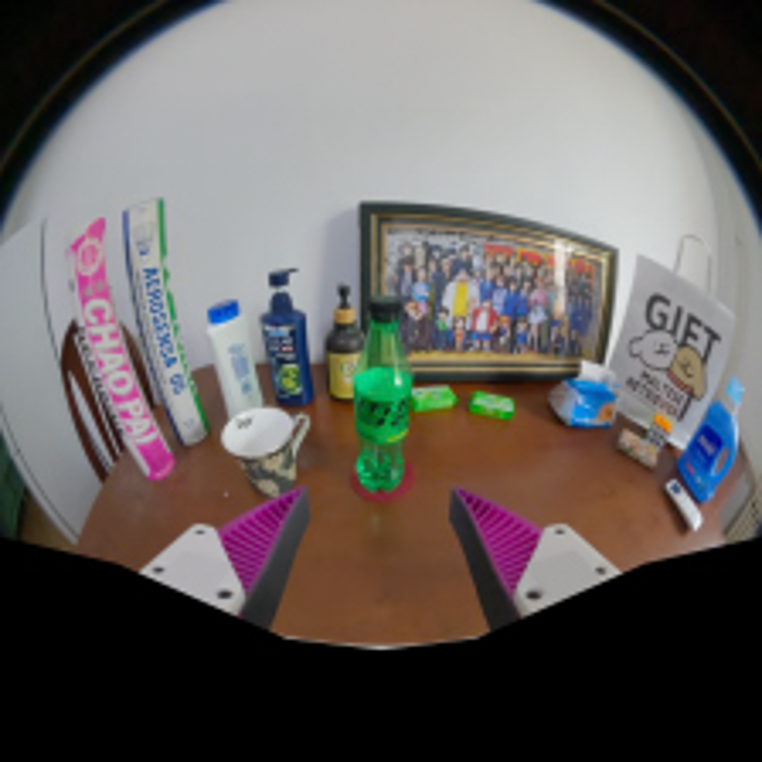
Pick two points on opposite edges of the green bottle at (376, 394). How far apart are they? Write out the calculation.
True span ≈ 5.4 cm
Opposite edges: (355, 394), (409, 394)
Span in the image = 409 − 355 = 54 px
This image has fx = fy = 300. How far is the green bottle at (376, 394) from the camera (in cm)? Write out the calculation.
Depth = focal length × true span ÷ span in the image = 300 × 5.4 ÷ 54 = 30.0 cm
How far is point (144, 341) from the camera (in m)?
0.322
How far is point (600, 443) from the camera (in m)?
0.443
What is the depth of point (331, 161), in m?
0.463
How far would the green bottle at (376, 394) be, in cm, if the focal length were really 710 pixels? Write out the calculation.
Depth = focal length × true span ÷ span in the image = 710 × 5.4 ÷ 54 = 71.0 cm
